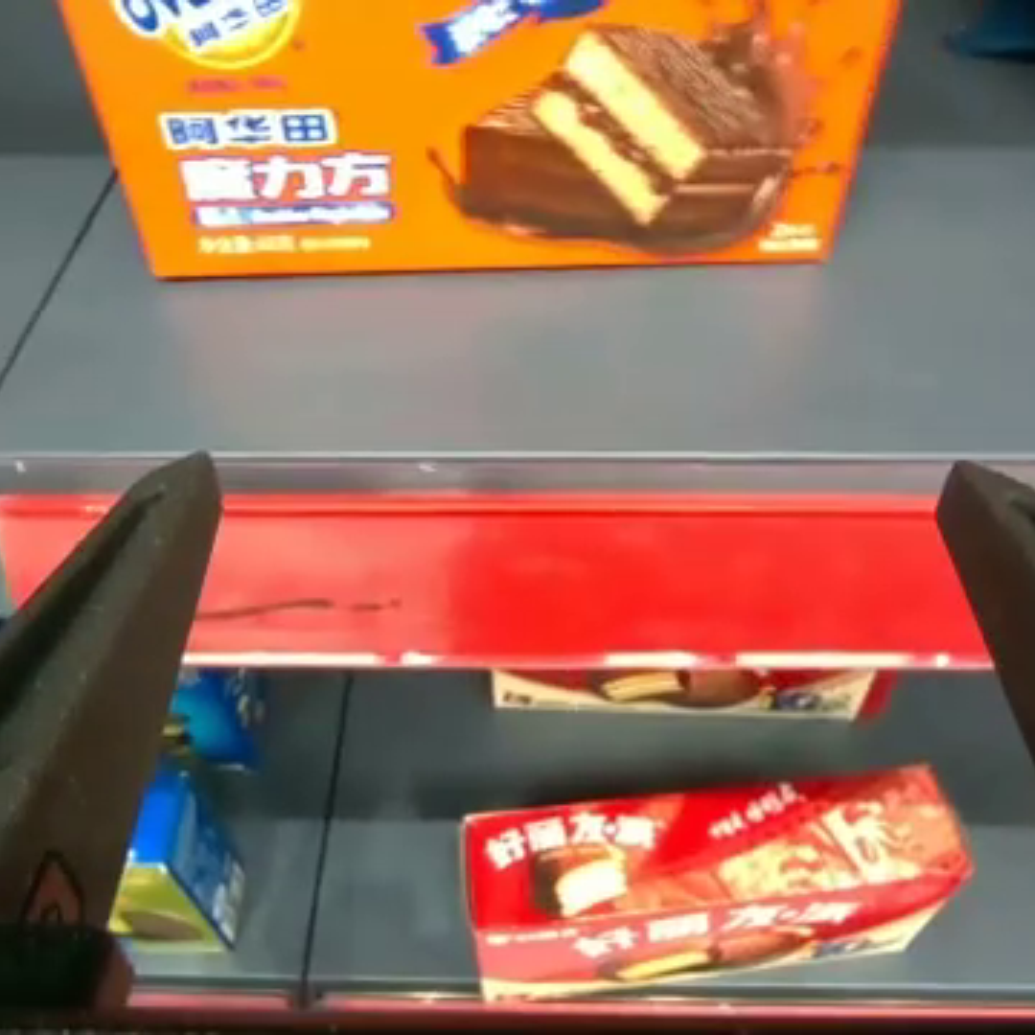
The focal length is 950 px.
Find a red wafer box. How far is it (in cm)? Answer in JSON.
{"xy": [705, 881], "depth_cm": 44.3}
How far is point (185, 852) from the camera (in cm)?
45.6
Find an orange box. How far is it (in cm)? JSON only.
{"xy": [392, 133], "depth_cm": 21.7}
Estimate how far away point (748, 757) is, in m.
0.581
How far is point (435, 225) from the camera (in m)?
0.234
